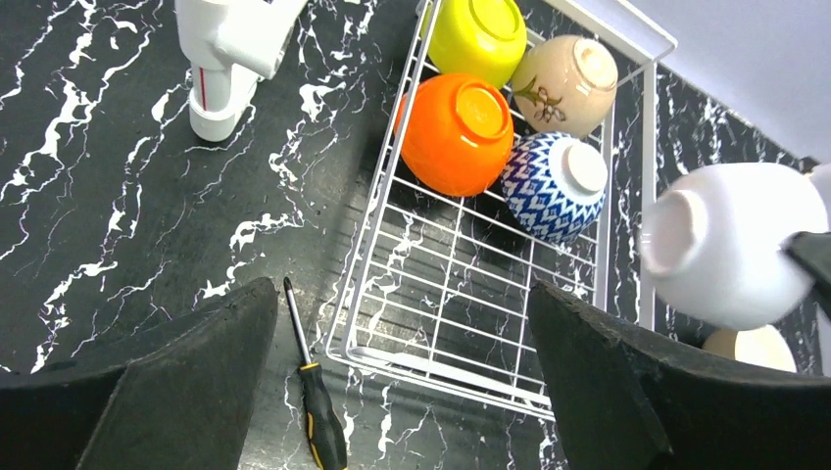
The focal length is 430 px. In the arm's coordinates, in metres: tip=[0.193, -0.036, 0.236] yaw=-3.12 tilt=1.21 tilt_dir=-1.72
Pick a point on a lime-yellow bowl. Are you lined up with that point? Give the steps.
Lime-yellow bowl: pixel (480, 34)
Going straight down, the gripper lands at: (291, 333)
Gap right in the image ≈ 0.132 m
Gap up in the image ≈ 0.266 m
Image right, in the arm's axes = (cos(yaw), sin(yaw)) = (cos(-3.12), sin(-3.12)) = (-1.000, -0.022)
Image up, in the arm's axes = (-sin(yaw), cos(yaw)) = (0.022, -1.000)
Move = gap right × image right + gap up × image up = 0.132 × (-1.000, -0.022) + 0.266 × (0.022, -1.000) = (-0.126, -0.269) m
New position = tip + move = (0.193, -0.036) + (-0.126, -0.269) = (0.067, -0.305) m
Length of the move = √((-0.126)² + (-0.269)²) = 0.297 m
Lined up (within 0.02 m)? 0.297 ≥ 0.02, so no
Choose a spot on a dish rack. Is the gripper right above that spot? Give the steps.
Dish rack: pixel (445, 263)
Going straight down, the gripper lands at: (291, 333)
Gap right in the image ≈ 0.143 m
Gap up in the image ≈ 0.072 m
Image right, in the arm's axes = (cos(yaw), sin(yaw)) = (cos(-3.12), sin(-3.12)) = (-1.000, -0.022)
Image up, in the arm's axes = (-sin(yaw), cos(yaw)) = (0.022, -1.000)
Move = gap right × image right + gap up × image up = 0.143 × (-1.000, -0.022) + 0.072 × (0.022, -1.000) = (-0.141, -0.075) m
New position = tip + move = (0.193, -0.036) + (-0.141, -0.075) = (0.052, -0.111) m
Length of the move = √((-0.141)² + (-0.075)²) = 0.160 m
Lined up (within 0.02 m)? 0.160 ≥ 0.02, so no
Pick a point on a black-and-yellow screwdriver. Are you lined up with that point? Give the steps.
Black-and-yellow screwdriver: pixel (324, 430)
Going straight down, the gripper lands at: (291, 333)
Gap right in the image ≈ 0.026 m
Gap up in the image ≈ -0.073 m
Image right, in the arm's axes = (cos(yaw), sin(yaw)) = (cos(-3.12), sin(-3.12)) = (-1.000, -0.022)
Image up, in the arm's axes = (-sin(yaw), cos(yaw)) = (0.022, -1.000)
Move = gap right × image right + gap up × image up = 0.026 × (-1.000, -0.022) + (-0.073) × (0.022, -1.000) = (-0.028, 0.072) m
New position = tip + move = (0.193, -0.036) + (-0.028, 0.072) = (0.165, 0.036) m
Length of the move = √((-0.028)² + 0.072²) = 0.077 m
Lined up (within 0.02 m)? 0.077 ≥ 0.02, so no
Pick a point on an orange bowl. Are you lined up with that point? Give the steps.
Orange bowl: pixel (460, 126)
Going straight down, the gripper lands at: (291, 333)
Gap right in the image ≈ 0.104 m
Gap up in the image ≈ 0.161 m
Image right, in the arm's axes = (cos(yaw), sin(yaw)) = (cos(-3.12), sin(-3.12)) = (-1.000, -0.022)
Image up, in the arm's axes = (-sin(yaw), cos(yaw)) = (0.022, -1.000)
Move = gap right × image right + gap up × image up = 0.104 × (-1.000, -0.022) + 0.161 × (0.022, -1.000) = (-0.100, -0.163) m
New position = tip + move = (0.193, -0.036) + (-0.100, -0.163) = (0.093, -0.199) m
Length of the move = √((-0.100)² + (-0.163)²) = 0.191 m
Lined up (within 0.02 m)? 0.191 ≥ 0.02, so no
